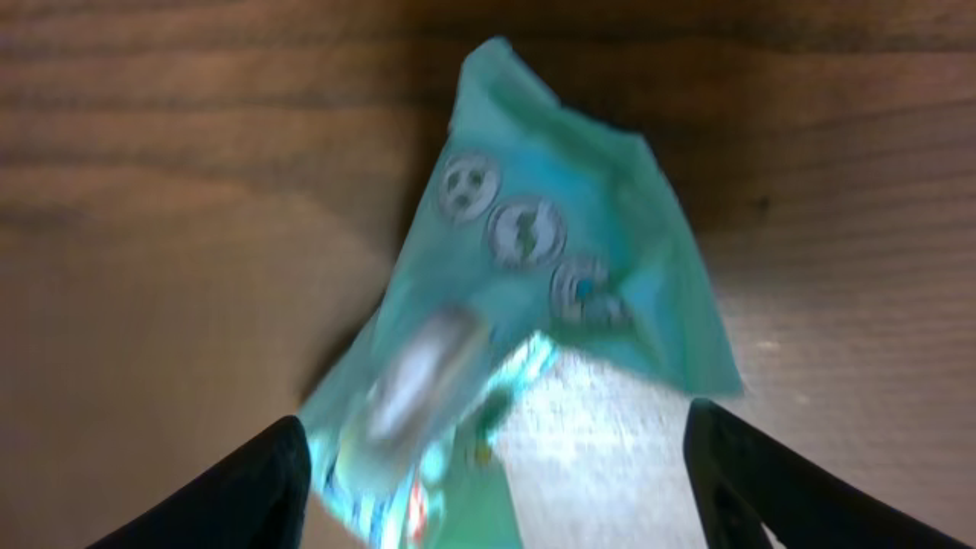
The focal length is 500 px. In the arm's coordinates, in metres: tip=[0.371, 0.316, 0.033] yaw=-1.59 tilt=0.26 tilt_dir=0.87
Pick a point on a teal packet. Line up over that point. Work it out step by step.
Teal packet: pixel (551, 244)
Going straight down, the gripper lands at: (516, 360)
Offset right in the image ≈ 0.011 m
Offset up in the image ≈ 0.040 m
Image right, in the arm's axes = (cos(yaw), sin(yaw)) = (cos(-1.59), sin(-1.59)) = (-0.019, -1.000)
Image up, in the arm's axes = (-sin(yaw), cos(yaw)) = (1.000, -0.019)
Move = offset right × image right + offset up × image up = 0.011 × (-0.019, -1.000) + 0.040 × (1.000, -0.019) = (0.040, -0.012) m
Target = tip + move = (0.371, 0.316) + (0.040, -0.012) = (0.411, 0.304) m
Distance to move = √(0.040² + (-0.012)²) = 0.042 m
Lined up before the move (within 0.02 m)? 0.042 ≥ 0.02, so no
